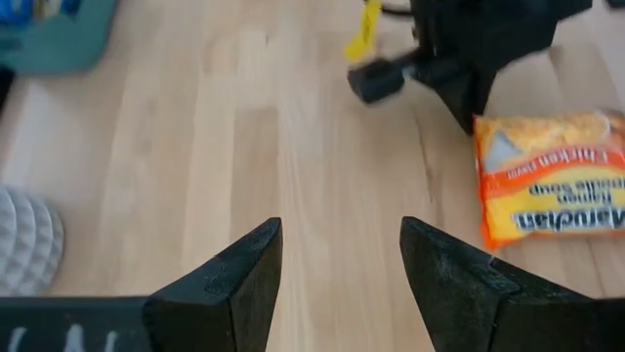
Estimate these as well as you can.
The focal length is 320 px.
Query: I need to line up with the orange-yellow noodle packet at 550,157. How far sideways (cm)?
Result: 17.5 cm right.
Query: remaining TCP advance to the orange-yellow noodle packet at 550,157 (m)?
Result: 0.143 m.
